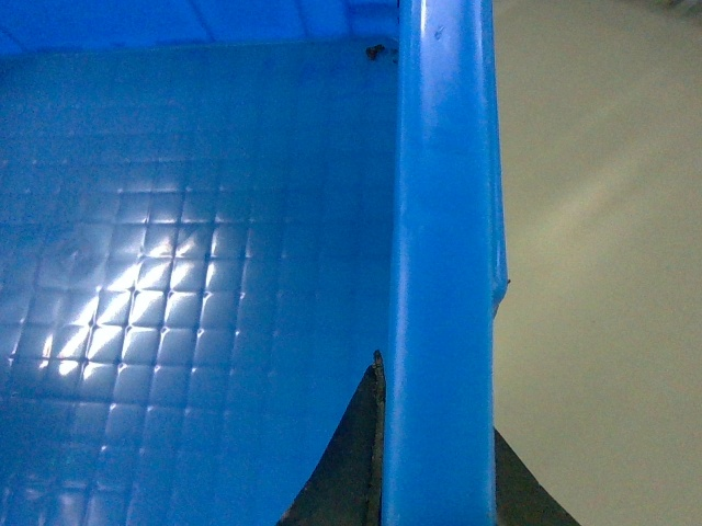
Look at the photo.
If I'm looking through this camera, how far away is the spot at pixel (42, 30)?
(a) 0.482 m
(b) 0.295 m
(b)

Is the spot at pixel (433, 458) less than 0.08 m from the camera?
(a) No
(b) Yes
(b)

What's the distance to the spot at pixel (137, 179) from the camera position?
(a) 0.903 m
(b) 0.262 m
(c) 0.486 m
(b)

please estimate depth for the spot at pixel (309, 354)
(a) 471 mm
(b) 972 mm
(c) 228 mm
(c)

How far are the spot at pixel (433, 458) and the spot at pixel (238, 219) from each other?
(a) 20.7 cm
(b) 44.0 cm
(a)

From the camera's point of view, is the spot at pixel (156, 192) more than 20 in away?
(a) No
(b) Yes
(a)

